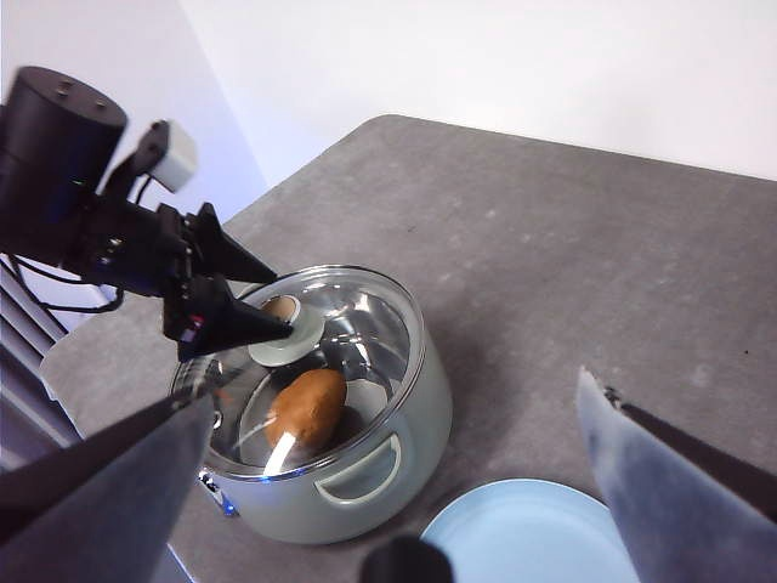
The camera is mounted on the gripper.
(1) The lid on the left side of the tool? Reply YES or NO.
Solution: YES
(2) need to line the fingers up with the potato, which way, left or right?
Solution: left
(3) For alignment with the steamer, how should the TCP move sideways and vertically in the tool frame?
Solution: left 1.0 in / down 9.1 in
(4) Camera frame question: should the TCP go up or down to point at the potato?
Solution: down
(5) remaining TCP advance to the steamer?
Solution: 9.2 in
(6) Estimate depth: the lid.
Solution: 22.8 in
